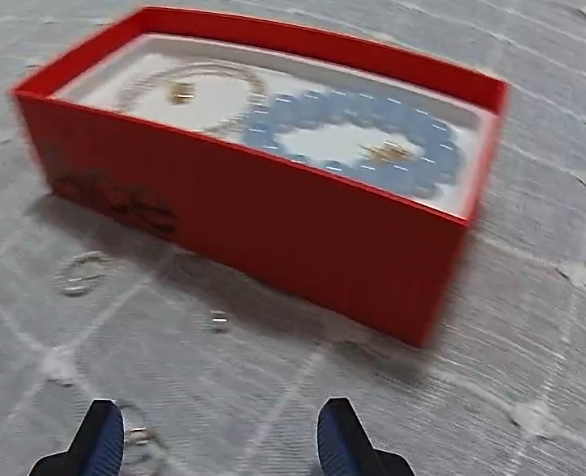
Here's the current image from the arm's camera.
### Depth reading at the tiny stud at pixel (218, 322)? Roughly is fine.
The tiny stud at pixel (218, 322) sits about 169mm away.

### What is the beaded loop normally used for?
Wearing on the wrist

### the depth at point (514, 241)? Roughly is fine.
Somewhere near 195mm.

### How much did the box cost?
Can't tell from the photo

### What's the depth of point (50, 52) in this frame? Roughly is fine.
Roughly 320mm from the viewpoint.

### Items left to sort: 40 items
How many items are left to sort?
There are 40 items left to sort.

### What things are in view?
Red box, blue beaded bracelet, thin bracelet, small rings, tiny shiny piece, grey cloth, gripper fingers

